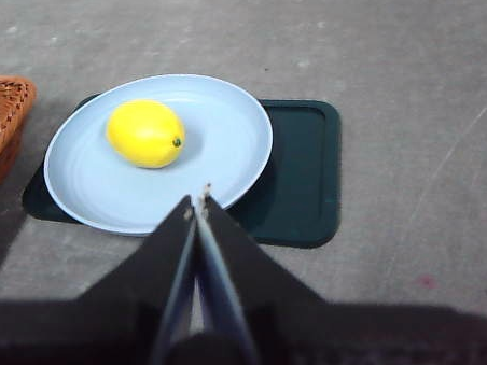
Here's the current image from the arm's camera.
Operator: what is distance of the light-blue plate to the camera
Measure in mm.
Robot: ~403 mm
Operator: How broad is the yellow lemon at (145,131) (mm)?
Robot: ~66 mm
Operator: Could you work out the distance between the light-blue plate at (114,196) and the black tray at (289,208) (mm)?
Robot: ~142 mm
